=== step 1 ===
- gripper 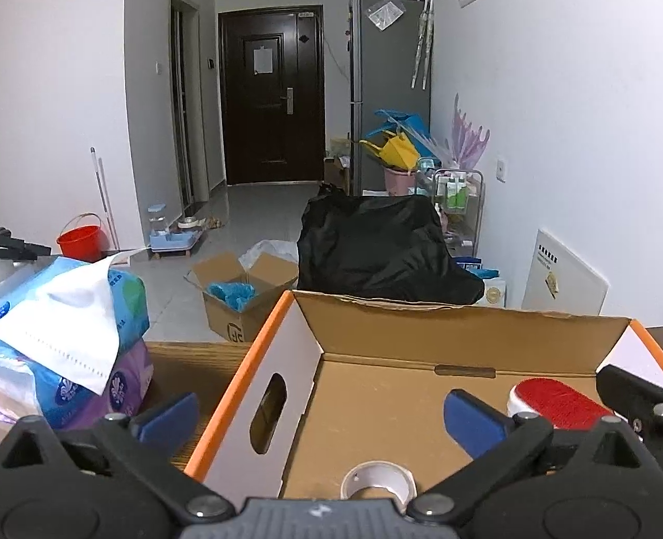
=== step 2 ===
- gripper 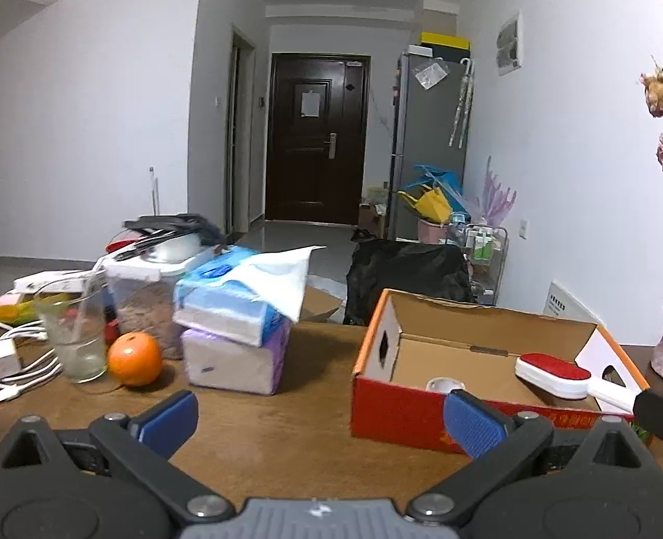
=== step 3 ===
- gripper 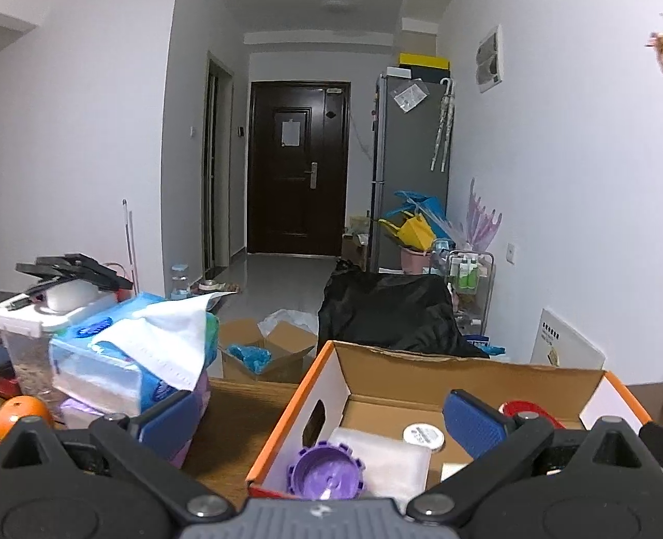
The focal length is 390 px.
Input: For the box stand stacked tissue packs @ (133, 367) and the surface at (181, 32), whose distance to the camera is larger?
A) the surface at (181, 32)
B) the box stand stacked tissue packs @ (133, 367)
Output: A
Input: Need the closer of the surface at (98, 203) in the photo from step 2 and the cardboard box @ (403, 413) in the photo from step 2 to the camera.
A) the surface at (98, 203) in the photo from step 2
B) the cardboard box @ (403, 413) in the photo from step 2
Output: B
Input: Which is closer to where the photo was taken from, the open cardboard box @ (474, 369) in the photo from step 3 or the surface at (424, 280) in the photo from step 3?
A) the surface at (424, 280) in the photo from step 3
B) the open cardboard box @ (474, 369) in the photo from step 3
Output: B
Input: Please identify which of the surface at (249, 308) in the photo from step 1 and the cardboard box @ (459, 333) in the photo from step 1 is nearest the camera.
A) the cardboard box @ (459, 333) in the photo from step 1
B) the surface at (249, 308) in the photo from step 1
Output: A
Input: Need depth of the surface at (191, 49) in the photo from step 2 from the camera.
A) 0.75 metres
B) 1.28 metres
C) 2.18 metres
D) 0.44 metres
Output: C
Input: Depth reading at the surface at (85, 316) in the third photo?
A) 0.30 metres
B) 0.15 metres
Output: A
